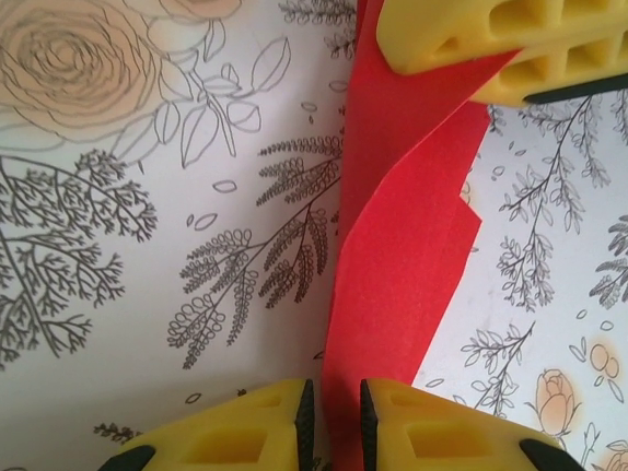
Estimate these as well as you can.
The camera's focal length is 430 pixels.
* **pixel (33,262)/pixel (237,1) closer to camera:** pixel (33,262)
* **pixel (555,80) distance from viewpoint:** 9.9 cm
* **pixel (589,175) distance to camera:** 15.8 cm
* **camera range to pixel (530,98):** 10.6 cm
* **camera depth of pixel (217,287):** 9.9 cm
* **pixel (558,190) depth value:** 14.9 cm
